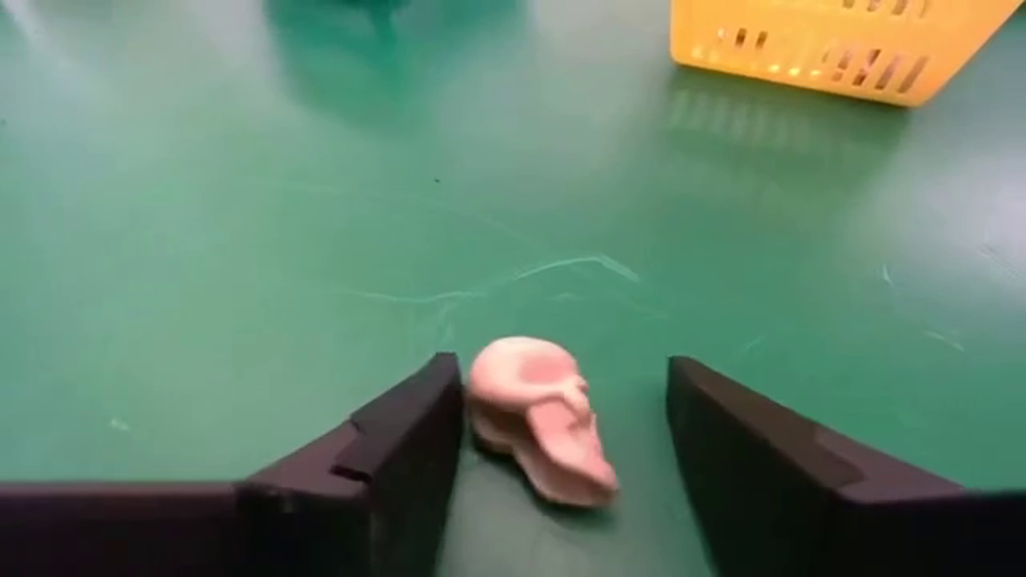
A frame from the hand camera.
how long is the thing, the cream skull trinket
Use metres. 0.031 m
